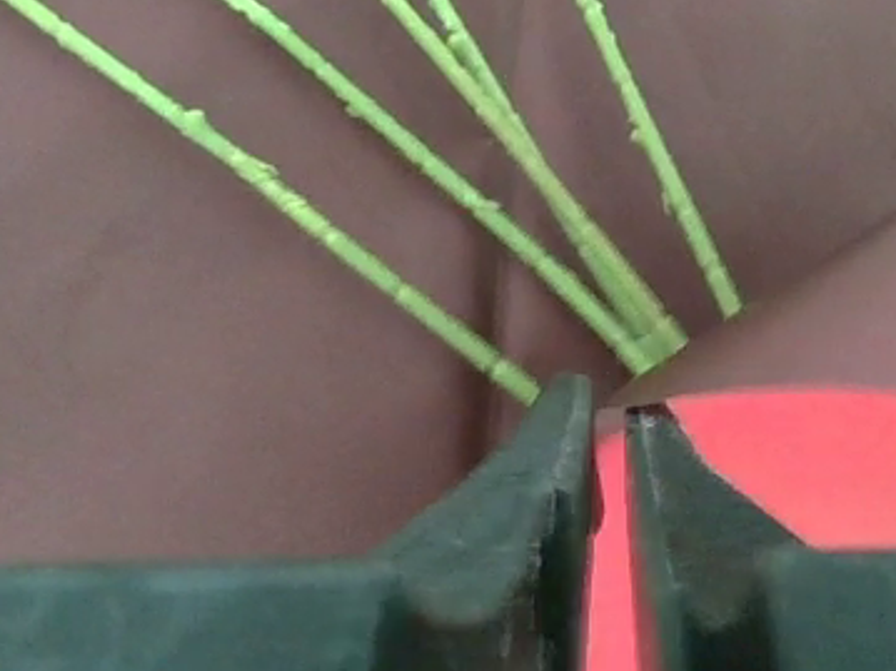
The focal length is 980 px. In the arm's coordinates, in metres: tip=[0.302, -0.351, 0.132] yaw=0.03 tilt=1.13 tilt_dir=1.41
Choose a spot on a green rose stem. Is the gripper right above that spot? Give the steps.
Green rose stem: pixel (188, 123)
Going straight down, the gripper lands at: (440, 439)
Error right in the image ≈ -0.069 m
Error up in the image ≈ 0.076 m
Image right, in the arm's axes = (cos(yaw), sin(yaw)) = (cos(0.03), sin(0.03)) = (1.000, 0.030)
Image up, in the arm's axes = (-sin(yaw), cos(yaw)) = (-0.030, 1.000)
Move = error right × image right + error up × image up = -0.069 × (1.000, 0.030) + 0.076 × (-0.030, 1.000) = (-0.071, 0.074) m
New position = tip + move = (0.302, -0.351) + (-0.071, 0.074) = (0.231, -0.277) m
Length of the move = √((-0.071)² + 0.074²) = 0.103 m
Lined up (within 0.02 m)? 0.103 ≥ 0.02, so no
